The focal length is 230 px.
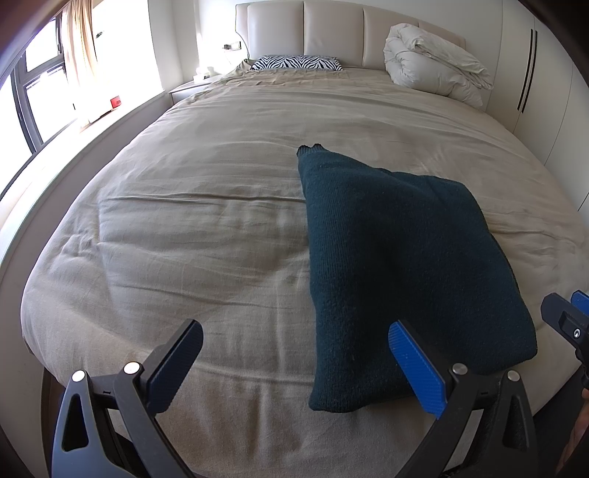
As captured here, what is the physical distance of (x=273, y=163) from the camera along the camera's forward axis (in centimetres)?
29.9

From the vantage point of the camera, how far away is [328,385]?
0.349 feet

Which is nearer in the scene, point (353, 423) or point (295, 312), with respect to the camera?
point (353, 423)

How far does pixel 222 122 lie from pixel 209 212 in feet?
0.99

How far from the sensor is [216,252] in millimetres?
207

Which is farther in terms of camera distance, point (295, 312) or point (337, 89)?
point (337, 89)

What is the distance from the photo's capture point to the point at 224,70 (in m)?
1.33

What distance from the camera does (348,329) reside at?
0.12 metres

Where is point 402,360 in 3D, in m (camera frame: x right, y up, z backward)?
(0.049, -0.049, -0.084)

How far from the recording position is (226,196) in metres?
0.25

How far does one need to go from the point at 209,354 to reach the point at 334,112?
53.7 centimetres

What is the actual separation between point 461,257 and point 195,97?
91.1 centimetres

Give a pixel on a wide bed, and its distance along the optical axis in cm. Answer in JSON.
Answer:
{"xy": [205, 227], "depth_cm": 22.6}

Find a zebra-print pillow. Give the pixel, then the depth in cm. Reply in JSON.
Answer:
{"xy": [296, 61], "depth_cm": 106.3}

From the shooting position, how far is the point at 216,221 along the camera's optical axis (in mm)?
231

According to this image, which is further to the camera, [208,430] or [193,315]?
[193,315]

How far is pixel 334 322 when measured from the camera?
120 mm

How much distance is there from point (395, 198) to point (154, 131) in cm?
57.7

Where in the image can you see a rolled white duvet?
(434, 61)

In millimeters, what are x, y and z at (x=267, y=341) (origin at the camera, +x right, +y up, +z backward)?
(-20, -68, -160)
